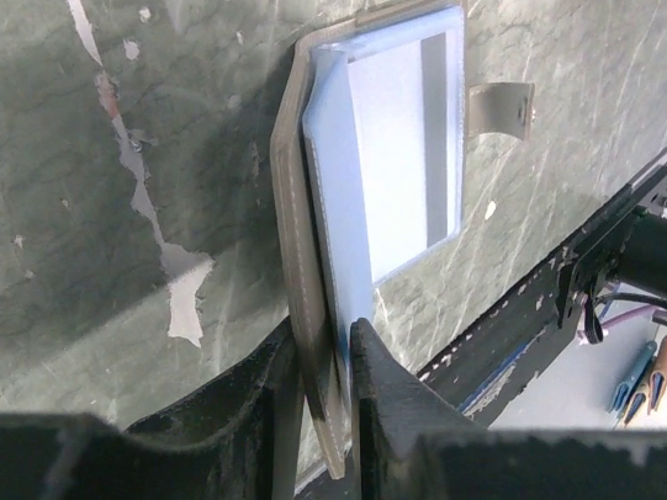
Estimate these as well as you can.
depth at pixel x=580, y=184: 35.8 cm.
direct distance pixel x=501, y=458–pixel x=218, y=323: 15.5 cm.
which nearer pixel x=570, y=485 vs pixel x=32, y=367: Pixel x=570, y=485.
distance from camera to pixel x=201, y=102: 14.6 cm.
